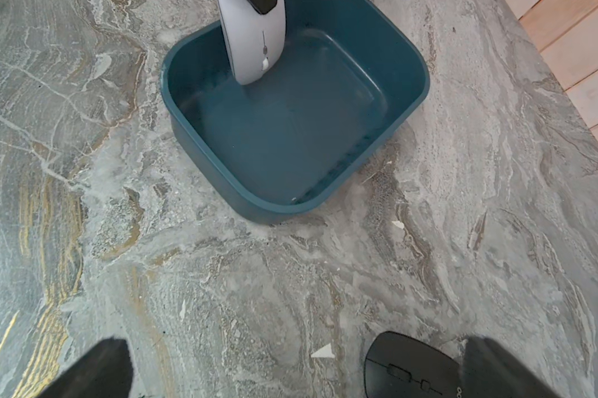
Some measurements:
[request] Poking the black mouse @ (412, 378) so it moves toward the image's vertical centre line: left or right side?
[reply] Right.
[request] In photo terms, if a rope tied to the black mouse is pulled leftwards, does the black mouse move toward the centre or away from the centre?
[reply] Toward the centre.
